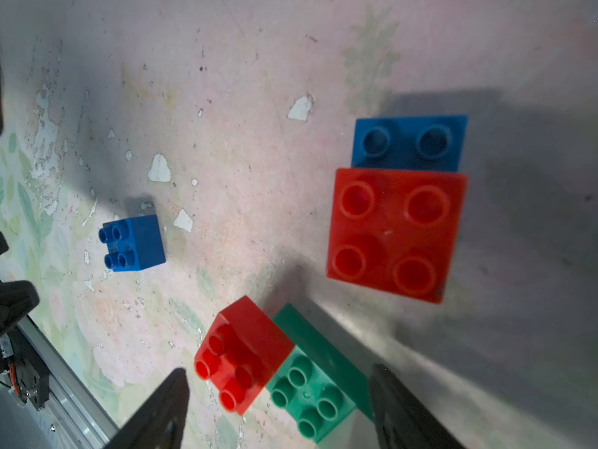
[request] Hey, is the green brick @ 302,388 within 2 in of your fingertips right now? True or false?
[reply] true
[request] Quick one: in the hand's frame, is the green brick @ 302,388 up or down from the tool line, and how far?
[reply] 0.9 in down
